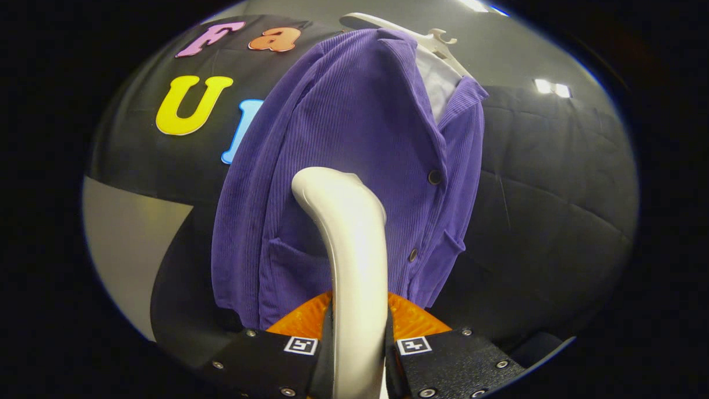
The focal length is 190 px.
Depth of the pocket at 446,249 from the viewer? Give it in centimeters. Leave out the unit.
27.3
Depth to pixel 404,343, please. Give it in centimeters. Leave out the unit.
5.8
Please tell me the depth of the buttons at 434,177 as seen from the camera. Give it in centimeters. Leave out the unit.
23.2
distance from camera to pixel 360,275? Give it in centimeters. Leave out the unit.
10.2
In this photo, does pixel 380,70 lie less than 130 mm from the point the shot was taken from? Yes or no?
no
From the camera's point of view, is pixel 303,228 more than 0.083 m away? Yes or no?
yes
